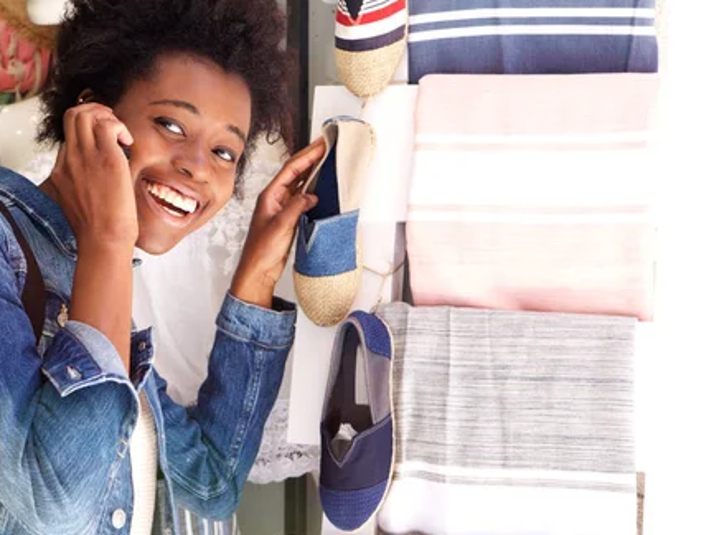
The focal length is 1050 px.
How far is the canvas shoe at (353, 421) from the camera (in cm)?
104.4
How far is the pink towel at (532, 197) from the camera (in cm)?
103.6
